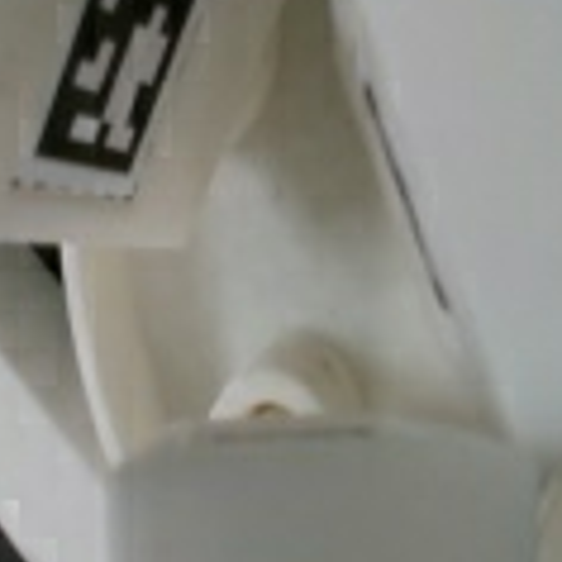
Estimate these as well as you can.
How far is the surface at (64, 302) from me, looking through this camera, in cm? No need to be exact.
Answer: 18 cm
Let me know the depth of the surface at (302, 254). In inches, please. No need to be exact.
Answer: 6 in
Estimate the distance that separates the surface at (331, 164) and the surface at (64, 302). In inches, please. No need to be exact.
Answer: 3 in
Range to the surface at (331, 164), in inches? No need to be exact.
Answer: 6 in
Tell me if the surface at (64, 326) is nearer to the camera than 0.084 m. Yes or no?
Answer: no
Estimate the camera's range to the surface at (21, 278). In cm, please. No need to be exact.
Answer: 18 cm
